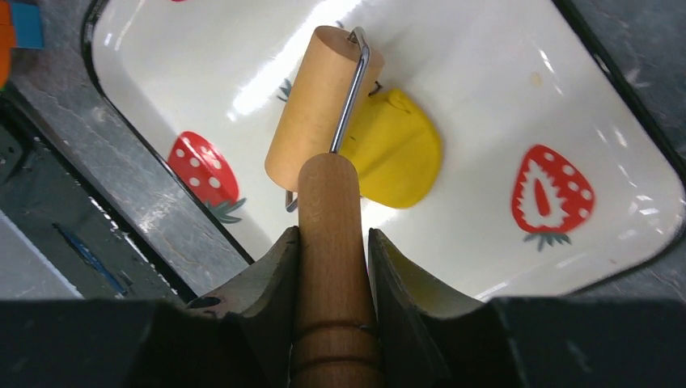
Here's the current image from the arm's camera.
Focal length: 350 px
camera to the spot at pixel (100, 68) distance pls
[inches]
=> 10.3
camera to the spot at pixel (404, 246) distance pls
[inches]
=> 10.0
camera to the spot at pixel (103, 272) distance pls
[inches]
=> 14.2
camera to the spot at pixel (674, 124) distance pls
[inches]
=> 7.4
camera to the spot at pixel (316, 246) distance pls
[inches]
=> 4.9
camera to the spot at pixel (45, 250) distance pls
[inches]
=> 14.6
